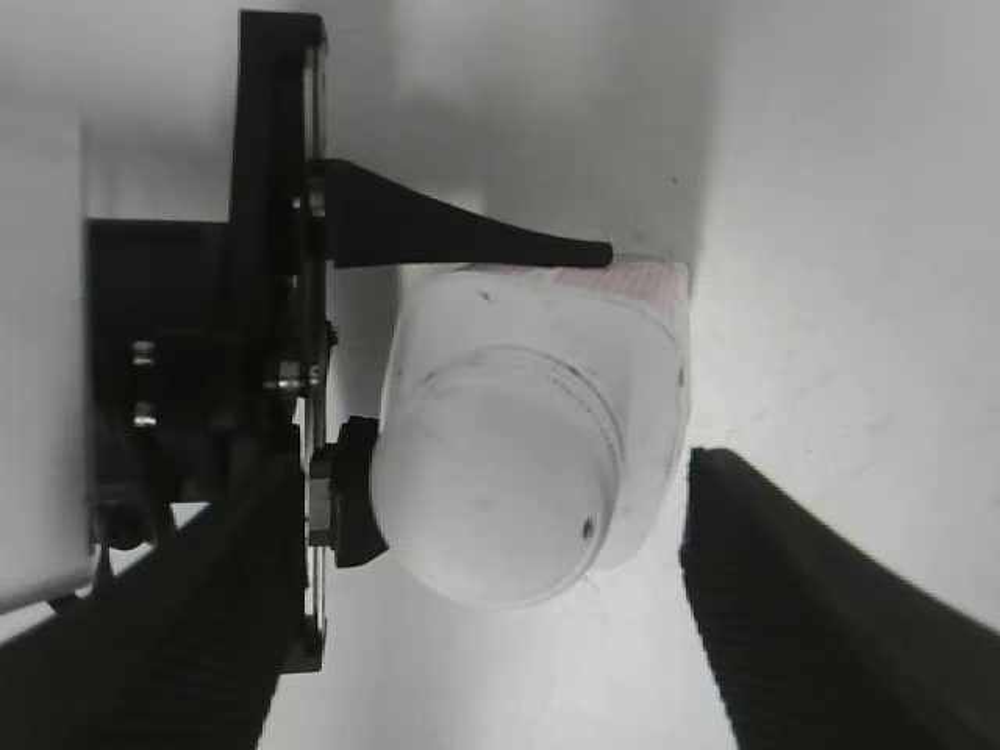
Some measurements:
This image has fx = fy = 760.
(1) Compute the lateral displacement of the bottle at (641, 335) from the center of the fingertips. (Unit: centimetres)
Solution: Right 2.6 centimetres
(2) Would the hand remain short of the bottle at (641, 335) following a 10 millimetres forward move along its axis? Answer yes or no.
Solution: Yes
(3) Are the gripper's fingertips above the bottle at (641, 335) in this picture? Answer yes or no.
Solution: No
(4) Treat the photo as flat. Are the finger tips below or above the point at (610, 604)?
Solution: Above
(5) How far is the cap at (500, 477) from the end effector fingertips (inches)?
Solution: Approximately 0.3 inches
